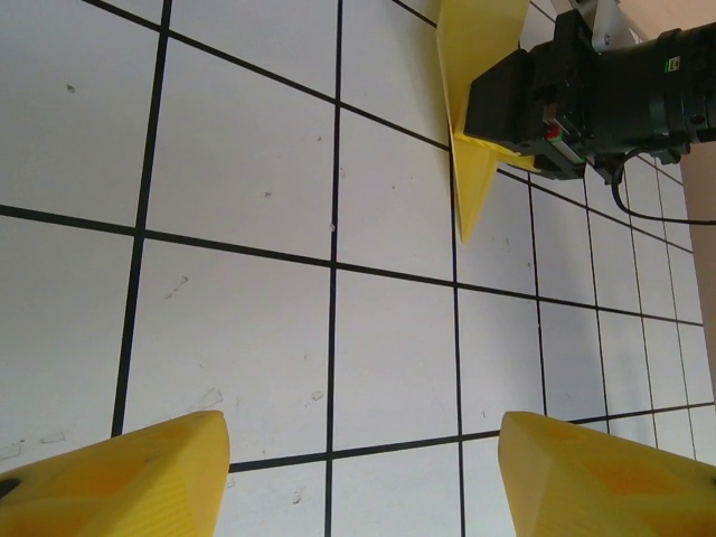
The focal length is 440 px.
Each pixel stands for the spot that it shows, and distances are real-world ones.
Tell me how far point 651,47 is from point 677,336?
1.415 ft

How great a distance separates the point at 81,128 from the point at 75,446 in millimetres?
127

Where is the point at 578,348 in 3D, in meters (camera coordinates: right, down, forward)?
(0.196, 0.068, 0.387)

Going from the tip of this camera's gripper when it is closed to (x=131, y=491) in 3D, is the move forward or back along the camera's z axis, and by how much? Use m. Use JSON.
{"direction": "back", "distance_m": 0.032}

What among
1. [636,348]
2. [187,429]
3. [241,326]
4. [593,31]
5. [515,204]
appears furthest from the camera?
[636,348]

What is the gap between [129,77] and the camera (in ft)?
0.644

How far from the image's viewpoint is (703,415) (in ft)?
1.761

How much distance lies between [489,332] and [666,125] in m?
0.164

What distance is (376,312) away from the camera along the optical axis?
0.259m

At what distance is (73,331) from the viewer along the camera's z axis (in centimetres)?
16.9

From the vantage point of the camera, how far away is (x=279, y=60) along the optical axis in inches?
9.68

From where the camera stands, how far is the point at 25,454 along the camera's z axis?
0.508 feet

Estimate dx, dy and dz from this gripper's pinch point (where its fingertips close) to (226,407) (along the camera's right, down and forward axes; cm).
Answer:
(-6.0, 2.7, 10.5)

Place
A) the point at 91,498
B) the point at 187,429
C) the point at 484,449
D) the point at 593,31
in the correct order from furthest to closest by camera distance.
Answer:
the point at 484,449 > the point at 593,31 > the point at 187,429 > the point at 91,498

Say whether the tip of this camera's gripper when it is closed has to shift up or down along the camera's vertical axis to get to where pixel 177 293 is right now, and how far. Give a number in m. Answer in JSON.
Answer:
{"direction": "up", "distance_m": 0.024}

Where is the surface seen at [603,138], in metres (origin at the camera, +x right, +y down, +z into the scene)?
(0.137, -0.074, 0.243)

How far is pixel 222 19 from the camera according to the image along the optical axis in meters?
0.228

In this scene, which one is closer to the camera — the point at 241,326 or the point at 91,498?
the point at 91,498

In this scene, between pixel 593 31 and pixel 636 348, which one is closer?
pixel 593 31

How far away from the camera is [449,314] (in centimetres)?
29.5

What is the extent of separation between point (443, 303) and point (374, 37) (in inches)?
7.25

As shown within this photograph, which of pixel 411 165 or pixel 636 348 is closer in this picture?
pixel 411 165

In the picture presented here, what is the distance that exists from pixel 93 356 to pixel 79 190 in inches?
2.63

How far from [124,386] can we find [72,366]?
21mm

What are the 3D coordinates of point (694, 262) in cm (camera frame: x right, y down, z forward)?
(48.9, -1.3, 63.3)

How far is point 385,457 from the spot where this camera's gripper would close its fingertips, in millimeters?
168

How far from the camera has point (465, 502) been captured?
27.8cm
